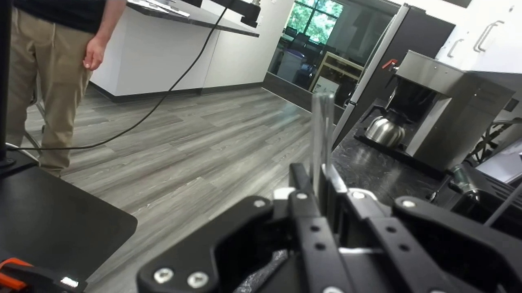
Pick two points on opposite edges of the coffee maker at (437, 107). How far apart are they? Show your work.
True size ≈ 41.0 cm
Opposite edges: (409, 163), (457, 69)
Apparent size = sqrt((457 - 409)^2 + (163 - 69)^2) = 106 px
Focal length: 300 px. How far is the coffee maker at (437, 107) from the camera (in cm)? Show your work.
Distance = focal length * true size / apparent size = 300 * 41.0 / 106 = 116.0 cm
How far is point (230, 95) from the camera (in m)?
4.080
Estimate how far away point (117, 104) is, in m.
2.738
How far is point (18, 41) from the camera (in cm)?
112.4
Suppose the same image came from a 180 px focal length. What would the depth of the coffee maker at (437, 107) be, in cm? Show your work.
Distance = focal length * true size / apparent size = 180 * 41.0 / 106 = 69.6 cm
